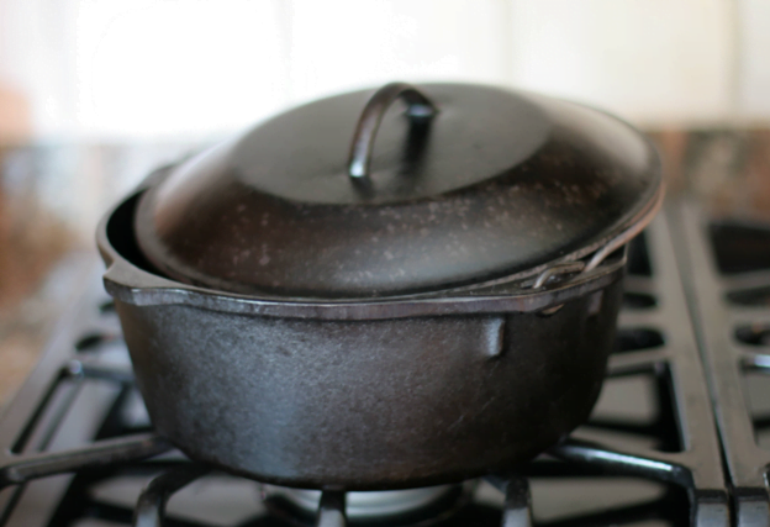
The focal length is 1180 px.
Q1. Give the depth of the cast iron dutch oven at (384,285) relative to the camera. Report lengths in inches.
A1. Depth: 22.5in.

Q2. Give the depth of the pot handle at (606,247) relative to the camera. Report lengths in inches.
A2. Depth: 23.1in.

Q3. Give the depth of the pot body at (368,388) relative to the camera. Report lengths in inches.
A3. Depth: 22.5in.

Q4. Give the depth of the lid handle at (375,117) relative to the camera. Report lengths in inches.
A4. Depth: 23.9in.

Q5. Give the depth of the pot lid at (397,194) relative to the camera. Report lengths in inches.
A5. Depth: 23.5in.

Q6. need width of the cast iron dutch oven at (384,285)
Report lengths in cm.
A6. I'd estimate 26.8cm.

